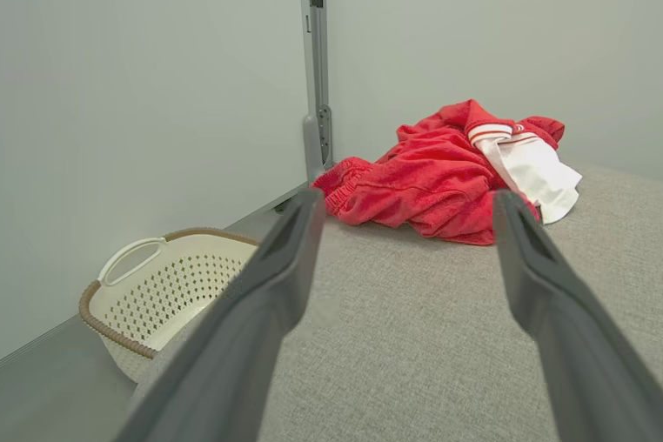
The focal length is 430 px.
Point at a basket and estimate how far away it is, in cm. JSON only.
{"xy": [135, 317], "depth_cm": 70.1}
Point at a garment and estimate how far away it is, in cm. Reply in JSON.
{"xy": [439, 187], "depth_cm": 35.3}
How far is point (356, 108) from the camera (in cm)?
106.4
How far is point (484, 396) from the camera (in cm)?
24.7
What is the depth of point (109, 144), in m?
0.631
